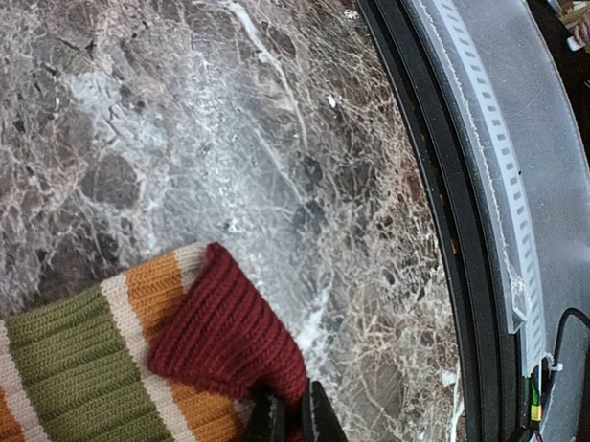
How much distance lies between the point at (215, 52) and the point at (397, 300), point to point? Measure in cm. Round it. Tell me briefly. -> Estimated: 12 centimetres.
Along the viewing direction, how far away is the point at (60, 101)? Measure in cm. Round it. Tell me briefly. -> Close to 8 centimetres.
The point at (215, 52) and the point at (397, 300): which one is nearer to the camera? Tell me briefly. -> The point at (215, 52), it seems.
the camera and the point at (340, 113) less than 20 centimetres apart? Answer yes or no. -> Yes
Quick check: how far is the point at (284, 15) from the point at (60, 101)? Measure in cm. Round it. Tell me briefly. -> Straight line: 10 centimetres.
